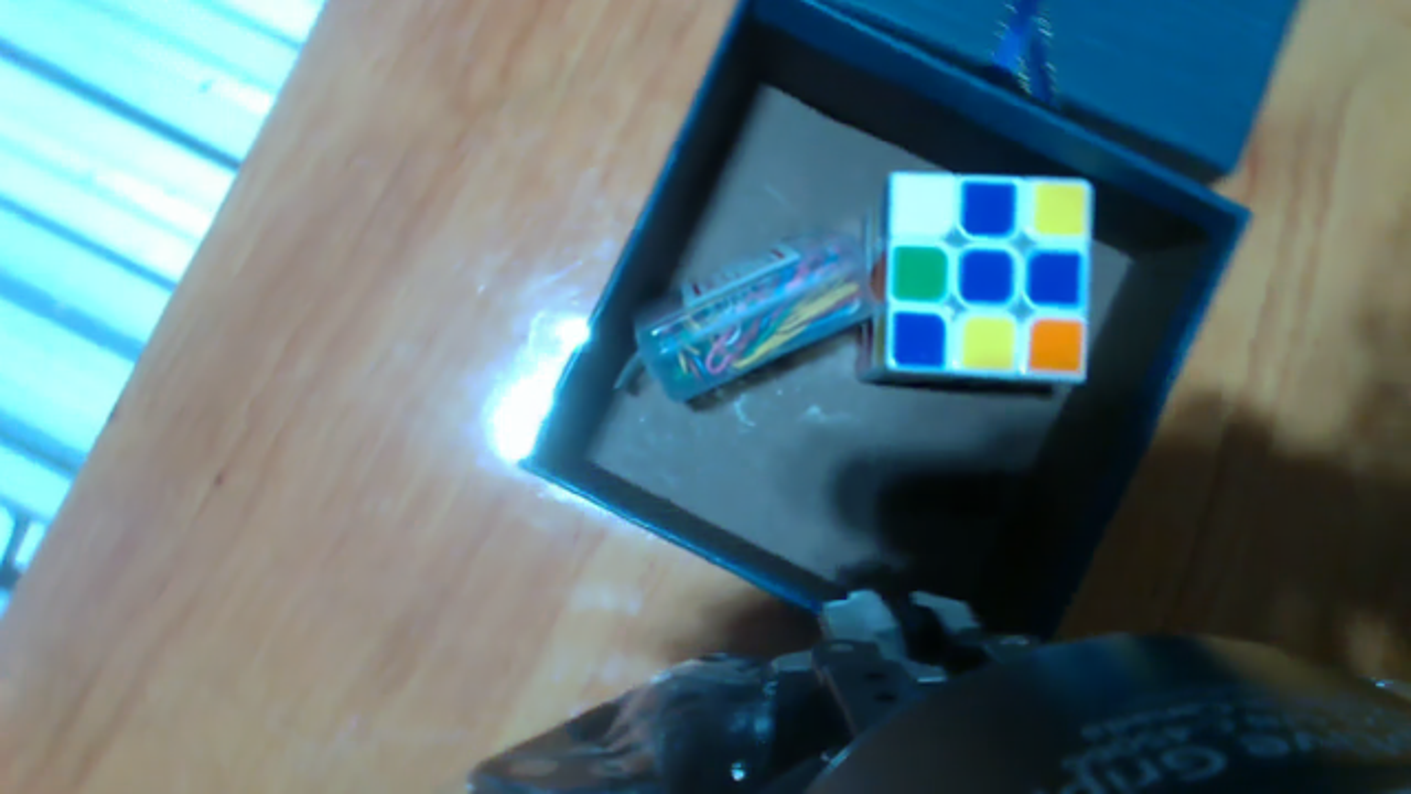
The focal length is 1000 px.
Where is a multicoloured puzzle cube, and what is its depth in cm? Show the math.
Pixel: (977, 239)
Opposite edges: (874, 275), (1088, 283)
Apparent size = sqrt((1088 - 874)^2 + (283 - 275)^2) = 214 px
Real size: about 5.8 cm
Distance = focal length * real size / apparent size = 1000 * 5.8 / 214 = 27.1 cm
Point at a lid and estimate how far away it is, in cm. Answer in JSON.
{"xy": [1158, 62], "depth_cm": 30.5}
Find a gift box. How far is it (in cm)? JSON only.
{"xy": [841, 484], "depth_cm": 33.2}
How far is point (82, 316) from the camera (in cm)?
33.5
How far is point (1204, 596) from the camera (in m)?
0.33
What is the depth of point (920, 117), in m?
0.30
